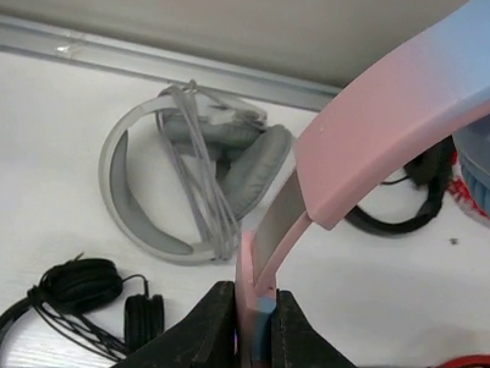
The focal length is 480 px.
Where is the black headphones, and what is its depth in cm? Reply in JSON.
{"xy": [75, 287], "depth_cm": 43.5}
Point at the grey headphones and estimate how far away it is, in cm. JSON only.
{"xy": [212, 126], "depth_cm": 48.3}
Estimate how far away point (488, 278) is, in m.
0.60
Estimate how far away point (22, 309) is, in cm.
44.5
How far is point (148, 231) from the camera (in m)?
0.48
